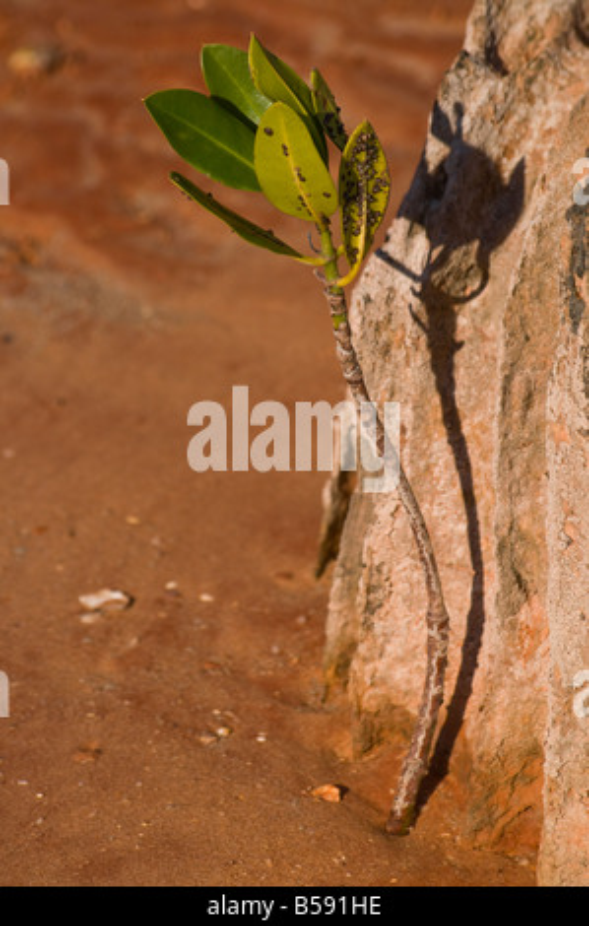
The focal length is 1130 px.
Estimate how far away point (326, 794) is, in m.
2.89
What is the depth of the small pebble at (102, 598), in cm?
376.8
